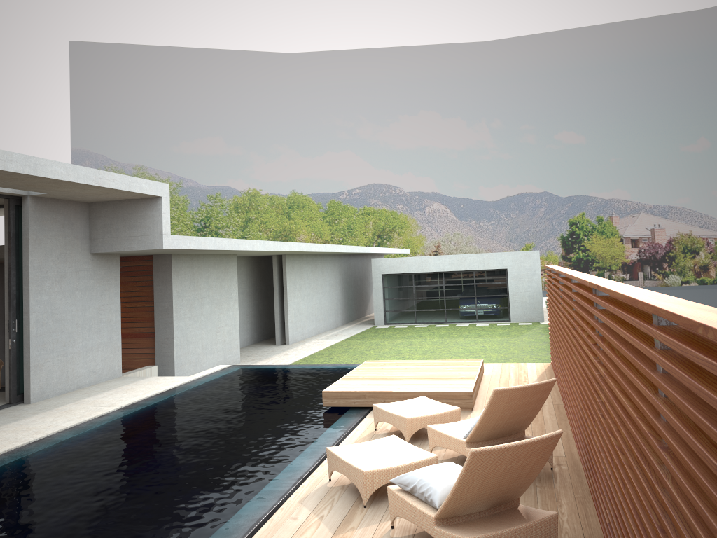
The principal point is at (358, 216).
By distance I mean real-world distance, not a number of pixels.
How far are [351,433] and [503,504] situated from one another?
3.11 m

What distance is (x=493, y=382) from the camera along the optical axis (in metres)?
9.52

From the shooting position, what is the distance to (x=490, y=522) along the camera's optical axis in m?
3.97

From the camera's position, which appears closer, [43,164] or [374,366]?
[43,164]

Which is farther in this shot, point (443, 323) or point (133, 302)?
point (443, 323)

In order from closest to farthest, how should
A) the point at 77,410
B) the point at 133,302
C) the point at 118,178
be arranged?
the point at 77,410 → the point at 118,178 → the point at 133,302

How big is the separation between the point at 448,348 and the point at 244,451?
39.2 feet

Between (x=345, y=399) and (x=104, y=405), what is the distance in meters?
3.76

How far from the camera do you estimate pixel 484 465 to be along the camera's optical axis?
369 cm

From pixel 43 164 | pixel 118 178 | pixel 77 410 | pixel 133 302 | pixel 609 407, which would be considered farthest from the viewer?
pixel 133 302

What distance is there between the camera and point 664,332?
2058 millimetres

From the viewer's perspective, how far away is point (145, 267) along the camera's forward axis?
561 inches

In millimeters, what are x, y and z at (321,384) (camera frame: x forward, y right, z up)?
(10057, -609, -2728)

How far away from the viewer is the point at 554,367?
9.63 meters

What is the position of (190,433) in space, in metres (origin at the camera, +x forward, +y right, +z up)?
(7.46, -2.03, -2.60)

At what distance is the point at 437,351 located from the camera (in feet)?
57.1

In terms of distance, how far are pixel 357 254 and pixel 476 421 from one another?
2397 cm

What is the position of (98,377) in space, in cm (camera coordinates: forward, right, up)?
(1119, -471, -290)

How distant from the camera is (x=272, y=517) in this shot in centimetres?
481

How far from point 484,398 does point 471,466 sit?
503 cm

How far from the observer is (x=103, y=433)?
25.0ft

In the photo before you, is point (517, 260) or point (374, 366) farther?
point (517, 260)

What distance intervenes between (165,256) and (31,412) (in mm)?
5234
